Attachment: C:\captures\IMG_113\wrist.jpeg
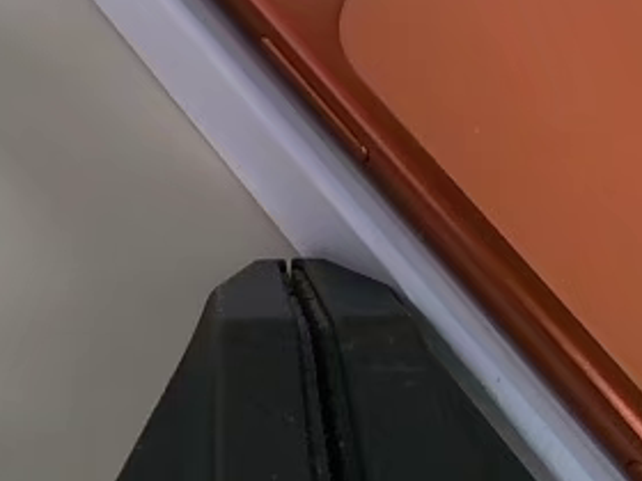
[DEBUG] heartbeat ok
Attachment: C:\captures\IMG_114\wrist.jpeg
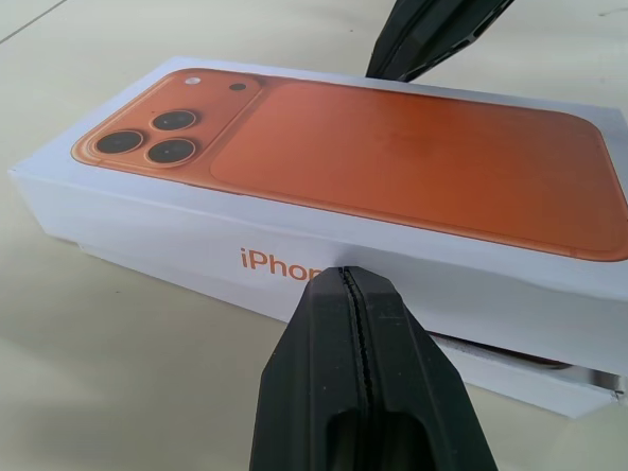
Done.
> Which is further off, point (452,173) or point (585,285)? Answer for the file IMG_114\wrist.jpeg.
point (452,173)
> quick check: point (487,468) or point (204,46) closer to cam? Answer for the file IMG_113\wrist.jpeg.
point (487,468)
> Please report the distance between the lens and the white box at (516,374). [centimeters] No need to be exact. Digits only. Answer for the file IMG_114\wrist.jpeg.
11
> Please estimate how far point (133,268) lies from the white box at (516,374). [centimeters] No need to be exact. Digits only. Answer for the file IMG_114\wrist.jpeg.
12
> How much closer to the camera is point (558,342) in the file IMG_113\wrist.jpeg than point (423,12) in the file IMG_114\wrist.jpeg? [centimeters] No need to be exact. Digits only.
6
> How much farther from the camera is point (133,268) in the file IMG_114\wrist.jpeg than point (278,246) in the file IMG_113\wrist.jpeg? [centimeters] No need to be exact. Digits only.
4
